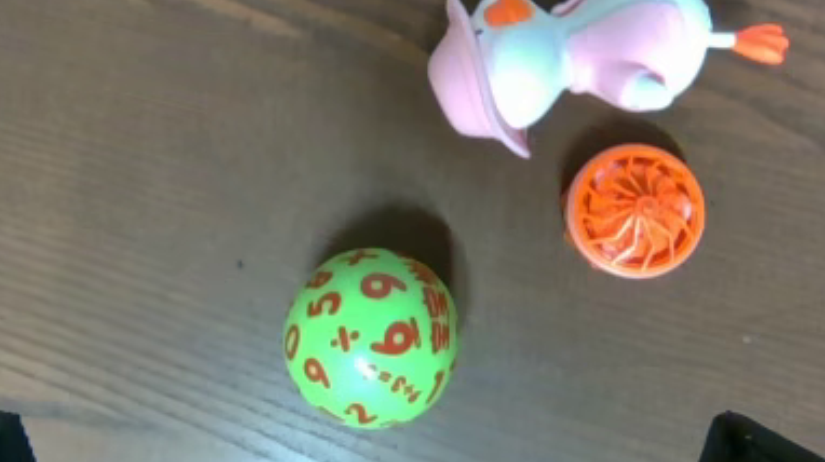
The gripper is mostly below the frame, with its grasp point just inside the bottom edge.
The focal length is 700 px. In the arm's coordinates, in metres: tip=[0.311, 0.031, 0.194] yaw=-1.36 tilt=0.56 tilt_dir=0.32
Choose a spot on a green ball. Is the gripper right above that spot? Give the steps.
Green ball: pixel (372, 333)
Spot straight below the gripper: (374, 345)
Gap right in the picture ≈ 0.000 m
Gap up in the picture ≈ 0.004 m
Picture right, in the arm's axes = (cos(yaw), sin(yaw)) = (cos(-1.36), sin(-1.36)) = (0.209, -0.978)
Picture up, in the arm's axes = (-sin(yaw), cos(yaw)) = (0.978, 0.209)
Move = gap right × picture right + gap up × picture up = 0.000 × (0.209, -0.978) + 0.004 × (0.978, 0.209) = (0.004, 0.001) m
Target = tip + move = (0.311, 0.031) + (0.004, 0.001) = (0.315, 0.032) m
Distance to move = √(0.004² + 0.001²) = 0.004 m
Lined up (within 0.02 m)? 0.004 < 0.02, so yes
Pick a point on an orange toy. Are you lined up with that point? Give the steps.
Orange toy: pixel (636, 201)
Spot straight below the gripper: (374, 345)
Gap right in the picture ≈ 0.099 m
Gap up in the picture ≈ 0.052 m
Picture right, in the arm's axes = (cos(yaw), sin(yaw)) = (cos(-1.36), sin(-1.36)) = (0.209, -0.978)
Picture up, in the arm's axes = (-sin(yaw), cos(yaw)) = (0.978, 0.209)
Move = gap right × picture right + gap up × picture up = 0.099 × (0.209, -0.978) + 0.052 × (0.978, 0.209) = (0.072, -0.086) m
Target = tip + move = (0.311, 0.031) + (0.072, -0.086) = (0.383, -0.055) m
Distance to move = √(0.072² + (-0.086)²) = 0.112 m
Lined up (within 0.02 m)? 0.112 ≥ 0.02, so no
